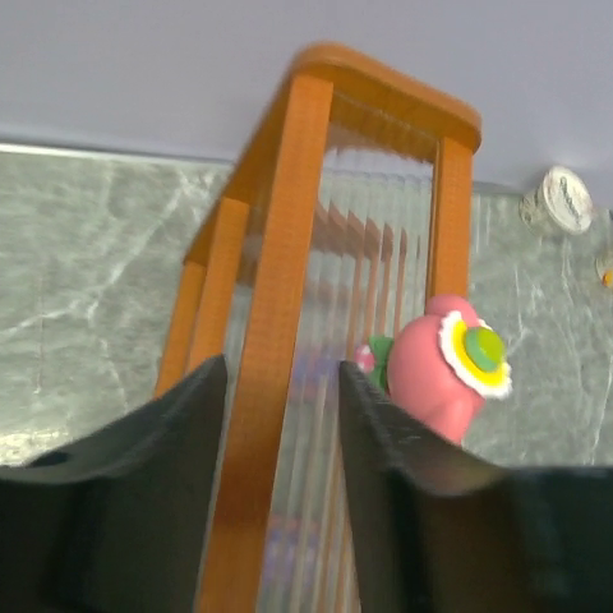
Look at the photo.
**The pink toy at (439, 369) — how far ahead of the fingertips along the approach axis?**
Approximately 0.011 meters.

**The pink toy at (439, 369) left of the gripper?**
Nope

